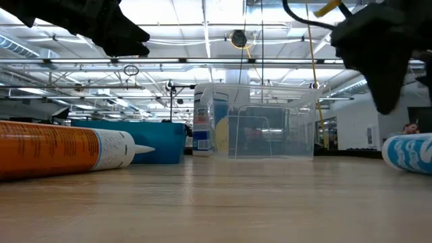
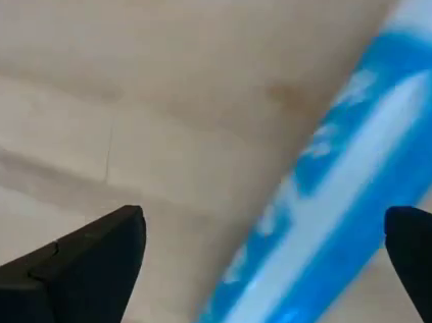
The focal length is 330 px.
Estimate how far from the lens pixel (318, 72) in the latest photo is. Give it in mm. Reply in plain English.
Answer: Looks like 141 mm.
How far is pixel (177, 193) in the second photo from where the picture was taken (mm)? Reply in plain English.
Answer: Looks like 176 mm.
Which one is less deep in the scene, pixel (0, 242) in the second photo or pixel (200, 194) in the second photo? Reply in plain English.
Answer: The nearer one is pixel (200, 194) in the second photo.
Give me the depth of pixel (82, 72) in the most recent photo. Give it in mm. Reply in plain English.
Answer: About 162 mm from the camera.
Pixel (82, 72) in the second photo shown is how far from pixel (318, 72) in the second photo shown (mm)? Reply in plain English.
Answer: Straight line: 111 mm.
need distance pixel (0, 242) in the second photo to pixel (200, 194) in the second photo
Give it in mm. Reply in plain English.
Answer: Straight line: 138 mm.
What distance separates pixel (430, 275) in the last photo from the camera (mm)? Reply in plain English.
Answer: I'd estimate 80 mm.
